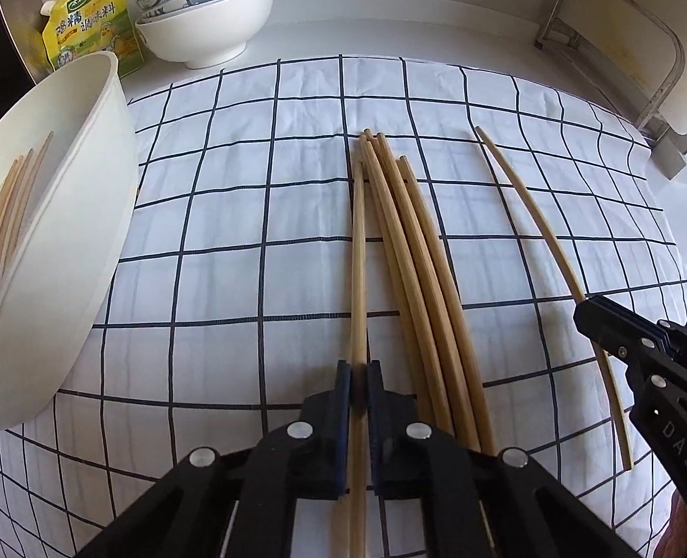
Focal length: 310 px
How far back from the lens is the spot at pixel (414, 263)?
About 148 millimetres.

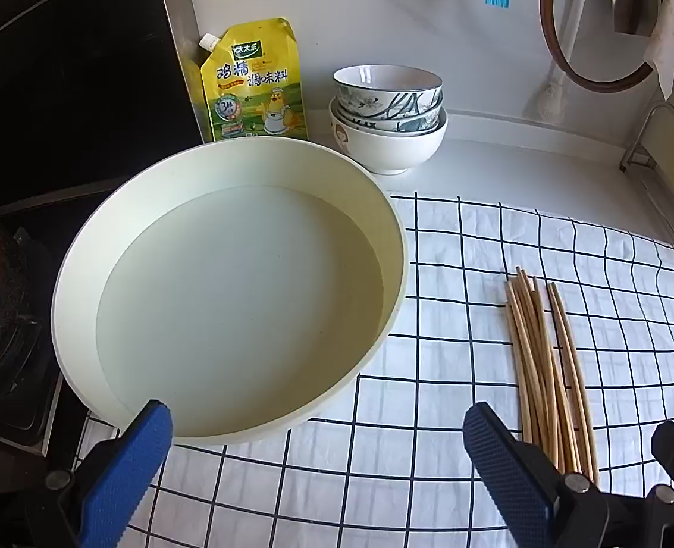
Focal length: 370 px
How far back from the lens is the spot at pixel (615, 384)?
About 265 millimetres.

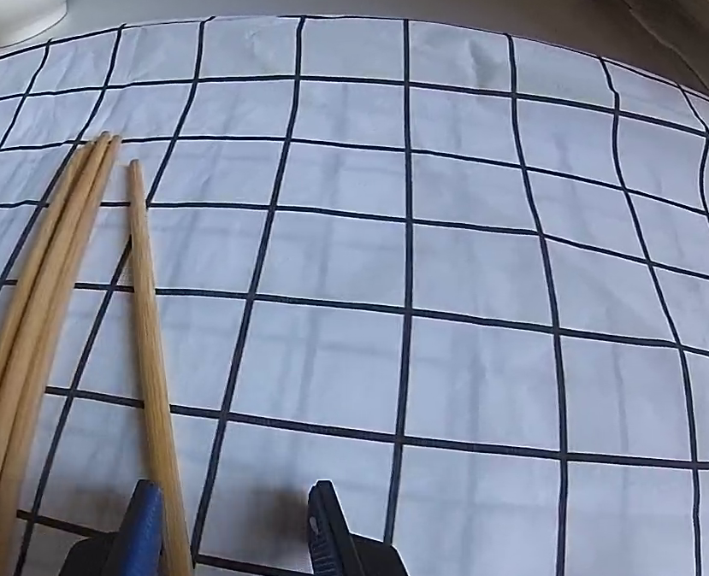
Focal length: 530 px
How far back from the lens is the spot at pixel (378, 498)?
About 124 millimetres.

